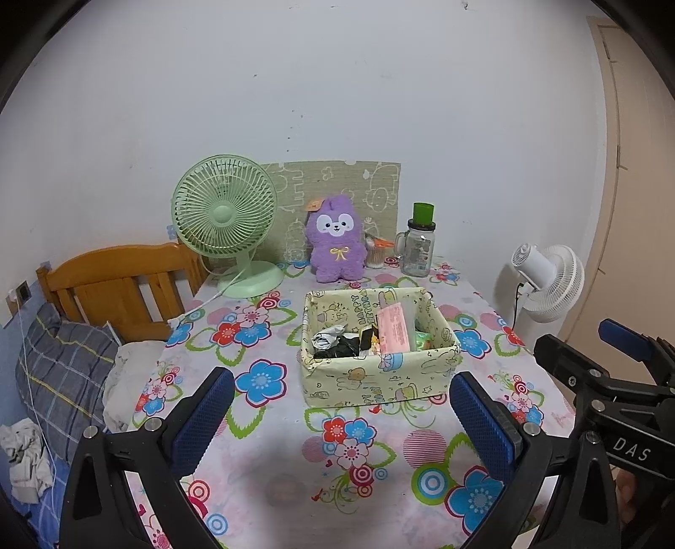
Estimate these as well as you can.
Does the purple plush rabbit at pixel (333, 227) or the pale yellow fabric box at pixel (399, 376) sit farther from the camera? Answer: the purple plush rabbit
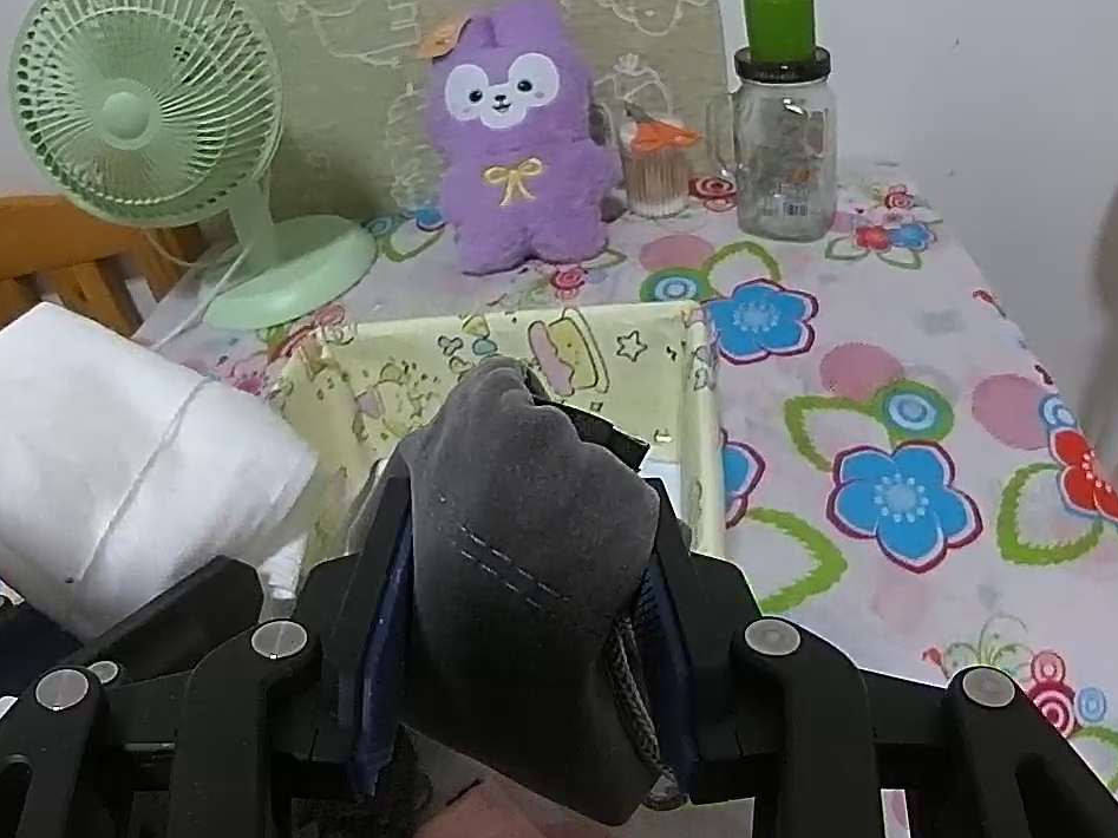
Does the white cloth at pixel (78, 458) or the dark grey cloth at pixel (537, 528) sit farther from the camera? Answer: the white cloth
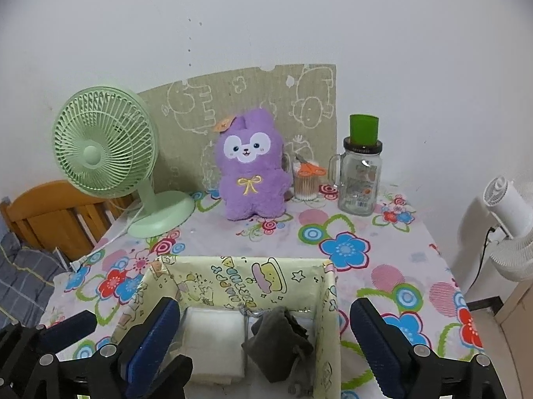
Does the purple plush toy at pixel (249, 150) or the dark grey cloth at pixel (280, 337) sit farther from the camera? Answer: the purple plush toy
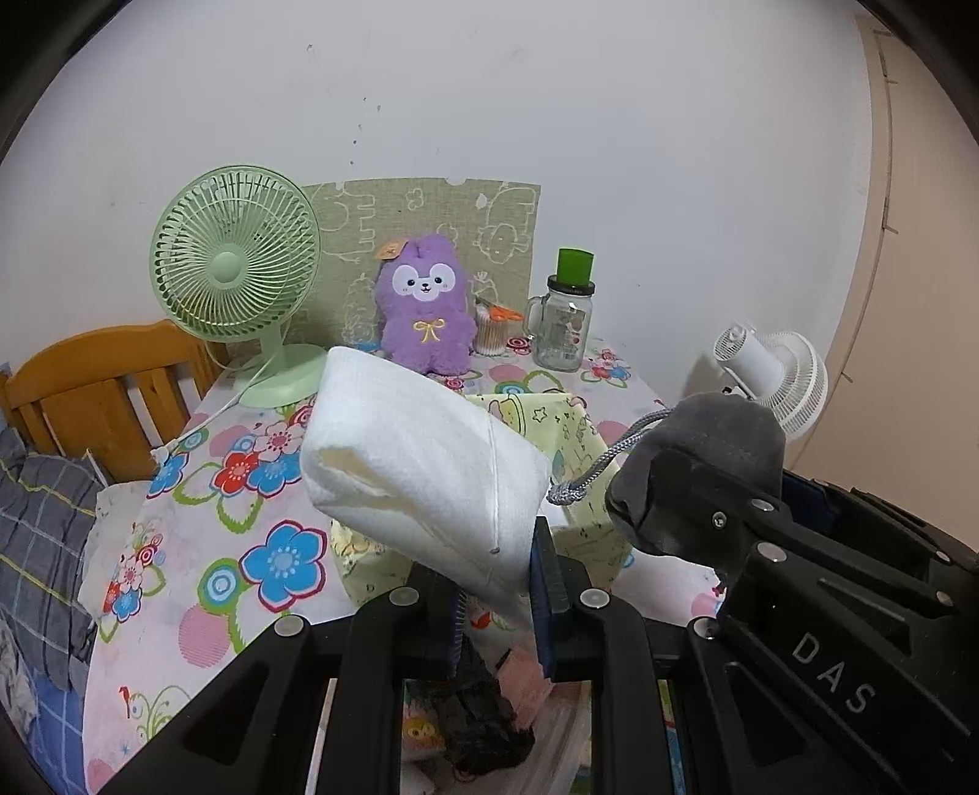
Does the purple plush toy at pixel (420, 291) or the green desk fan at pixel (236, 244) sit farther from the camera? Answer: the purple plush toy
